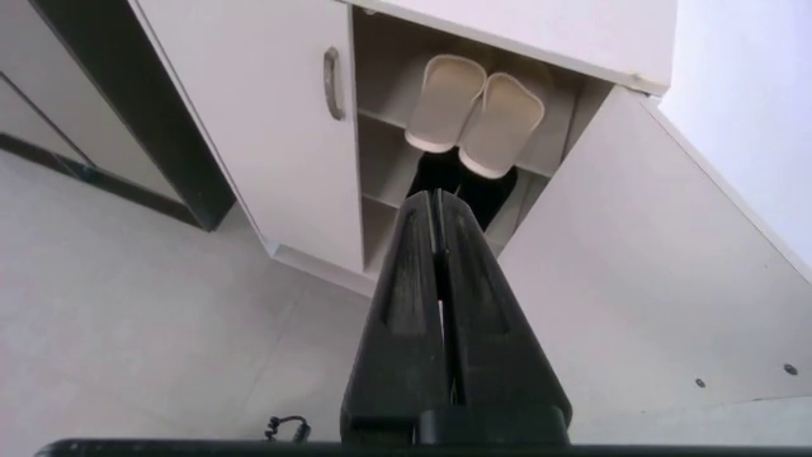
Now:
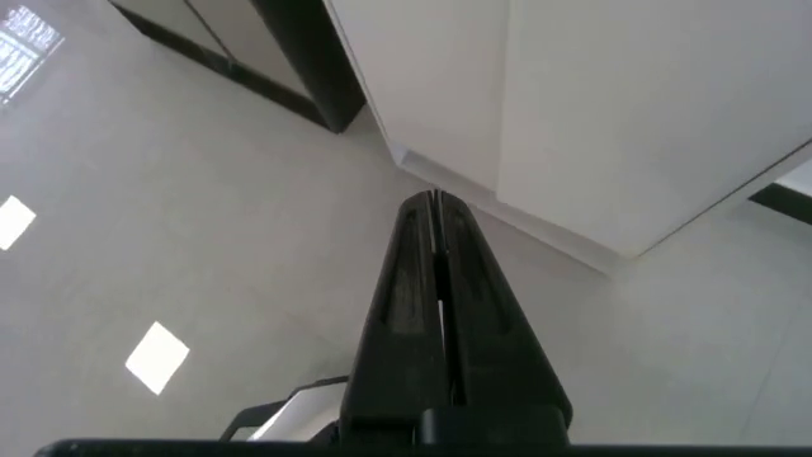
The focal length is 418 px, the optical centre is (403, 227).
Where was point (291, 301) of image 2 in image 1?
[167, 402]
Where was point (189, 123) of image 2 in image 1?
[37, 230]
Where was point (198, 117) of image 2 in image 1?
[48, 223]
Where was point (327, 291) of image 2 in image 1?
[207, 385]
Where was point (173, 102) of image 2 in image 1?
[14, 208]
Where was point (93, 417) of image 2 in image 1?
out of view
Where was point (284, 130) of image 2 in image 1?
[152, 231]
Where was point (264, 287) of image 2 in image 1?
[135, 393]
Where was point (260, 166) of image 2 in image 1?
[126, 269]
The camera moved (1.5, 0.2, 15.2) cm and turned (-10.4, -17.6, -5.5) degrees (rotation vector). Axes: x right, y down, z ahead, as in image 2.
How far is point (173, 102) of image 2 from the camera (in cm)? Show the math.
In image 1: (14, 208)
Lens distortion: small
Corrected for the turn = (14, 208) rotated by (10.4, 17.6, 5.5) degrees = (204, 115)
Parallax in x = 204 − 173 = 31 px
Pixels from centre = 204 − 403 = -199 px
Depth = (focal length × move right − pixels from centre × move ahead) / parallax = (418 × 1.5 − (-199) × 15.2) / 31 = (627 − (-3024.8)) / 31 = 3651.8 / 31 = 117.8 cm
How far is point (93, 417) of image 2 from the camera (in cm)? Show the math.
In image 1: out of view, so can't triangulate
Estimated depth ≈ 98.1 cm
